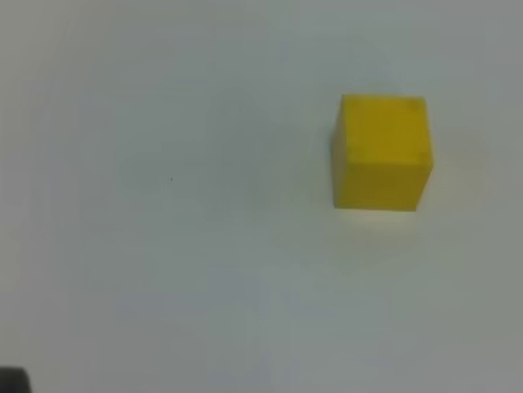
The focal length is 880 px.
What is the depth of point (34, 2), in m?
0.488
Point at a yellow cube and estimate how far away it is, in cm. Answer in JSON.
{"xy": [381, 142], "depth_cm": 39.0}
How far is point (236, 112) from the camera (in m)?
0.453
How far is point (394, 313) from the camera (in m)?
0.389
